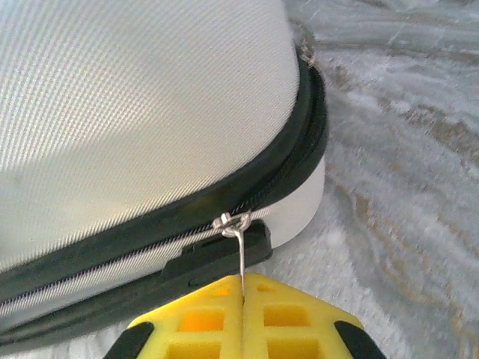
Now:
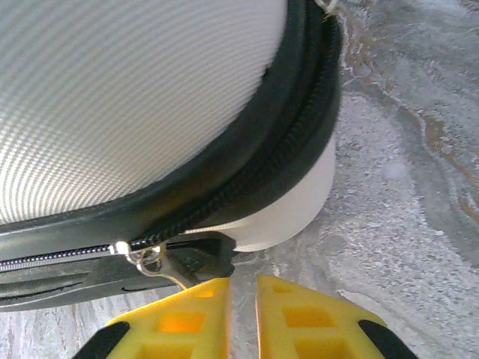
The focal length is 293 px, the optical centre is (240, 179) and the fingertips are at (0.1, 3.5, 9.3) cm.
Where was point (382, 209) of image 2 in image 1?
[325, 271]
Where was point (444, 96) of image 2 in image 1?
[368, 178]
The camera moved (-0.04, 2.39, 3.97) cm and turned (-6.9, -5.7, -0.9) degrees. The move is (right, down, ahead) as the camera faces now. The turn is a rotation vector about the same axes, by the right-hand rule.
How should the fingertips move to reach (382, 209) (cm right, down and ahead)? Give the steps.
Match in image 1: (325, 271)
Lens distortion: small
Corrected for the turn = (325, 271) rotated by (6.9, 5.7, 0.9) degrees = (353, 237)
Parallax in x = 353 - 382 = -29 px
Pixels from centre = 353 - 240 = 113 px
Depth = (focal length * move right - pixels from centre * move ahead) / parallax = (293 * (-0.04) - 113 * 3.97) / (-29) = (-11.72 - 448.61) / (-29) = -460.33 / (-29) = 15.9 cm
Right of the camera = (x - centre x) * depth / focal length = (382 - 240) * 15.9 / 293 = 7.7 cm
Down from the camera = (y - centre y) * depth / focal length = (209 - 179) * 15.9 / 293 = 1.6 cm
From the fingertips = (right, down, depth) - fingertips = (7.7, 1.6, 15.9) - (0.1, 3.5, 9.3) = (7.6, -1.9, 6.6) cm
Between the fingers? no
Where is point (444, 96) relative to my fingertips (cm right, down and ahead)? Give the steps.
Match in image 1: (368, 178)
Lens distortion: small
Corrected for the turn = (368, 178) rotated by (6.9, 5.7, 0.9) degrees = (406, 144)
Parallax in y = 144 - 96 = 48 px
Pixels from centre = 144 - 179 = -35 px
Depth = (focal length * move down - pixels from centre * move ahead) / parallax = (293 * 2.39 - (-35) * 3.97) / 48 = (700.27 - (-138.95)) / 48 = 839.22 / 48 = 17.5 cm
Right of the camera = (x - centre x) * depth / focal length = (444 - 240) * 17.5 / 293 = 12.2 cm
Down from the camera = (y - centre y) * depth / focal length = (96 - 179) * 17.5 / 293 = -5.0 cm
From the fingertips = (right, down, depth) - fingertips = (12.2, -5.0, 17.5) - (0.1, 3.5, 9.3) = (12.1, -8.5, 8.2) cm
Between the fingers? no
